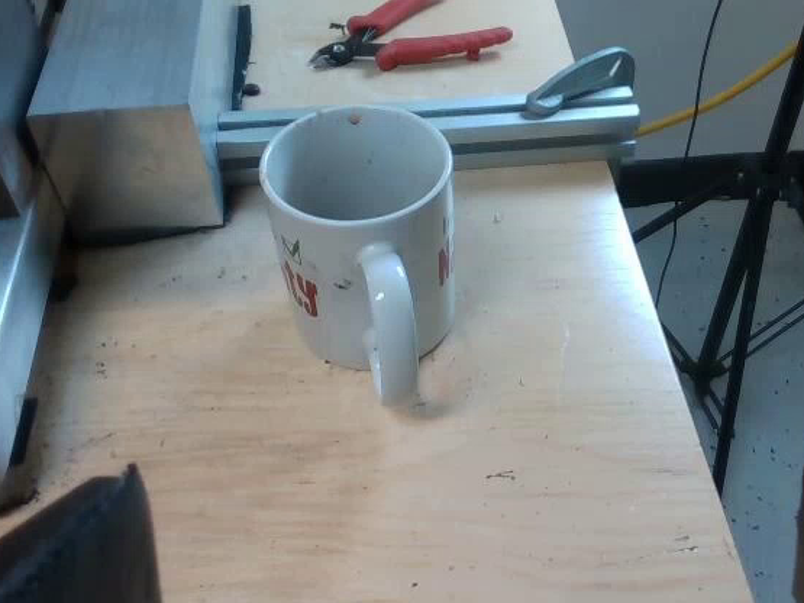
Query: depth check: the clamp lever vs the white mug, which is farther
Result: The clamp lever
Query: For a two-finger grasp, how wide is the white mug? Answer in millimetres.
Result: ~77 millimetres
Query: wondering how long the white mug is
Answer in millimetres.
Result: ~123 millimetres
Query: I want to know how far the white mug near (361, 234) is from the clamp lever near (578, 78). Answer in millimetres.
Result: ~224 millimetres
